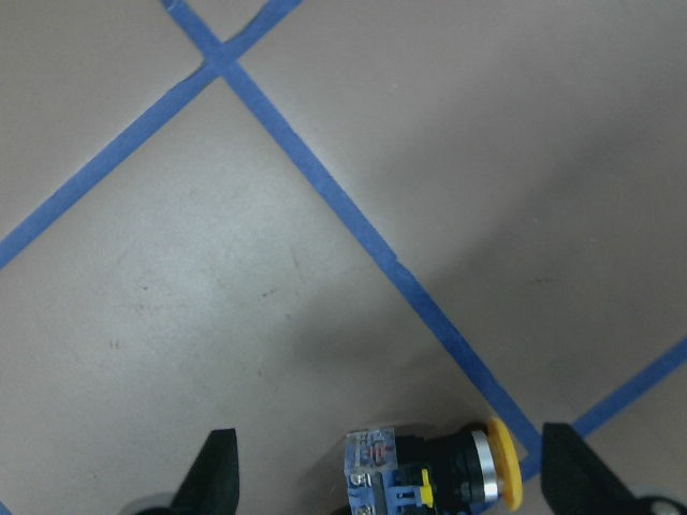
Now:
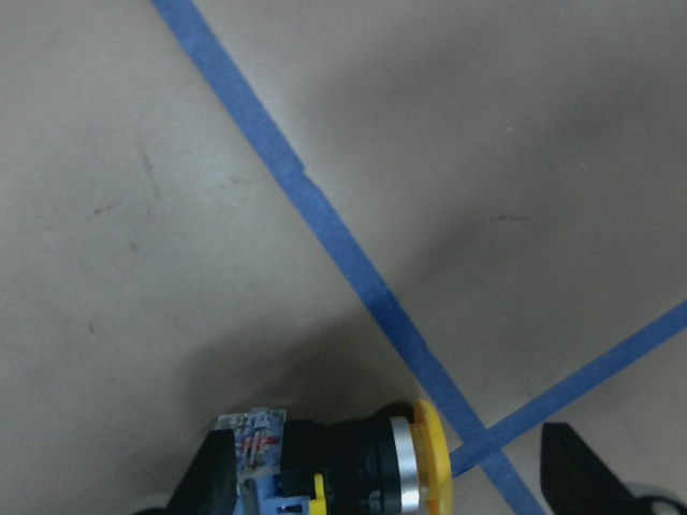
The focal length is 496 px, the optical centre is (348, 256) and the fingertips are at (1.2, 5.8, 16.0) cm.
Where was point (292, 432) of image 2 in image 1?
[401, 444]
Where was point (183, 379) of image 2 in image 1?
[321, 407]
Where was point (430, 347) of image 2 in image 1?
[496, 378]
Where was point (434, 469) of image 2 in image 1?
[506, 466]
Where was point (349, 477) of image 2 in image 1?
[446, 474]
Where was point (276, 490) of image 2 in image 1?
[395, 482]
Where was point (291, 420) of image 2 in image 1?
[398, 435]
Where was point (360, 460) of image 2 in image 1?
[452, 460]
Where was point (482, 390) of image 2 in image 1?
[539, 410]
